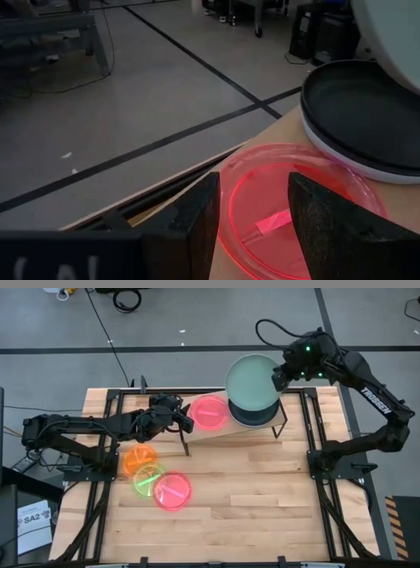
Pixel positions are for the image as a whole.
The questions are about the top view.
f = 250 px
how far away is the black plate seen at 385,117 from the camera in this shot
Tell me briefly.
30.8 cm or so.

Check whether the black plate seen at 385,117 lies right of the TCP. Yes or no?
Yes

